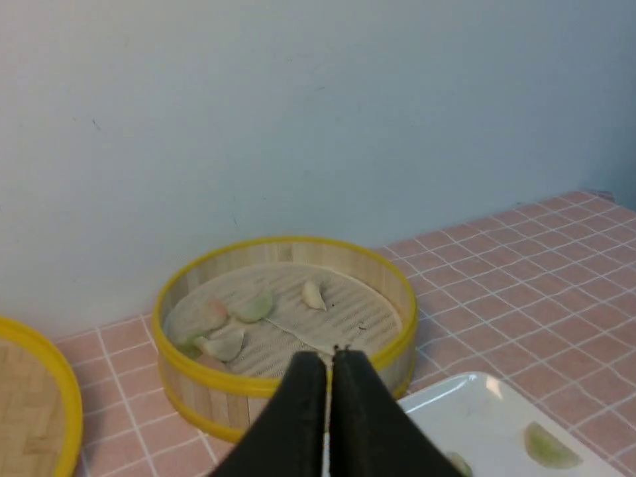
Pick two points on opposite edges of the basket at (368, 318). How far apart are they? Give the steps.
Physical size ~ 25.6 cm
Opposite edges: (158, 363), (413, 294)
Size in the image = sqrt((413 - 158)**2 + (363 - 294)**2) = 264 px
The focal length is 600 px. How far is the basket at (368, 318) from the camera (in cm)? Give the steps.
Distance from the camera = focal length * physical size / size in the image = 600 * 25.6 / 264 = 58.2 cm
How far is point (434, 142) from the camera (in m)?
0.80
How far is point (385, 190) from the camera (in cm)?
79.3
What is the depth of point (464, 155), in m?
0.84
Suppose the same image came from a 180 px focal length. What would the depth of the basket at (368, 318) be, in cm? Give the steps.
Distance from the camera = focal length * physical size / size in the image = 180 * 25.6 / 264 = 17.5 cm
